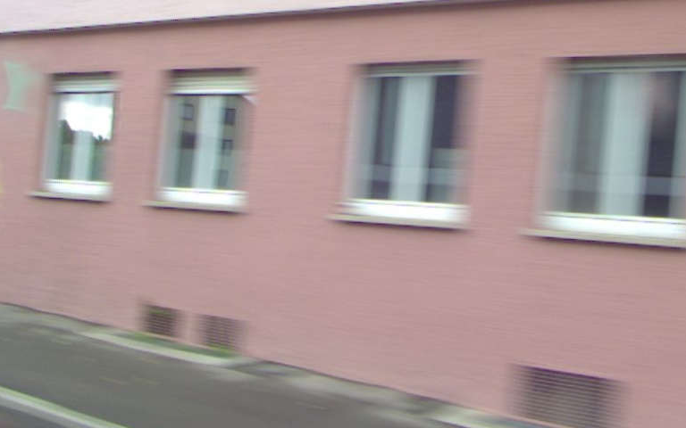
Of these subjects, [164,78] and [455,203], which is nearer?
[455,203]

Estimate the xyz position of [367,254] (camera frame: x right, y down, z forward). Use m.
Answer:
(0.26, 0.39, 8.76)

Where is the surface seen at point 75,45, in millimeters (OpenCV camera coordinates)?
(-3331, -2033, 11714)

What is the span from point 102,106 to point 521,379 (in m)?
8.38

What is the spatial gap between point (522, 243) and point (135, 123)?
5.31 meters

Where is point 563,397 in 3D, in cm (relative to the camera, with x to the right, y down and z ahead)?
(192, 154, 747)

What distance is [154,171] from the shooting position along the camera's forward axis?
1069cm

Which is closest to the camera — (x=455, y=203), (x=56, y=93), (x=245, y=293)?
(x=455, y=203)

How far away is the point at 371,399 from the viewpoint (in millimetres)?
7958

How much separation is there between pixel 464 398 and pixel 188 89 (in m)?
4.94

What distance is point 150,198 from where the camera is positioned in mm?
10665

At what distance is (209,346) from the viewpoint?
10044 millimetres

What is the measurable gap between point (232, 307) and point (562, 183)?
394 centimetres

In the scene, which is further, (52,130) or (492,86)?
(52,130)

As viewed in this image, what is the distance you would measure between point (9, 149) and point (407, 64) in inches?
246

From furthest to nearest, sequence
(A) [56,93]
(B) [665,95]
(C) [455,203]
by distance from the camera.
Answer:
(A) [56,93], (B) [665,95], (C) [455,203]

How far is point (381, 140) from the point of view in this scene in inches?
414

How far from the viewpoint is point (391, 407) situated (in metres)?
7.82

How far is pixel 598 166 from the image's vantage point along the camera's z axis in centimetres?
753

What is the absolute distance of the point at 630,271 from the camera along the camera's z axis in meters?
7.15

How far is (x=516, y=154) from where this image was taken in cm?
789

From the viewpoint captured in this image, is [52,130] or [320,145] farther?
[52,130]

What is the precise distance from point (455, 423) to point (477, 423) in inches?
7.4
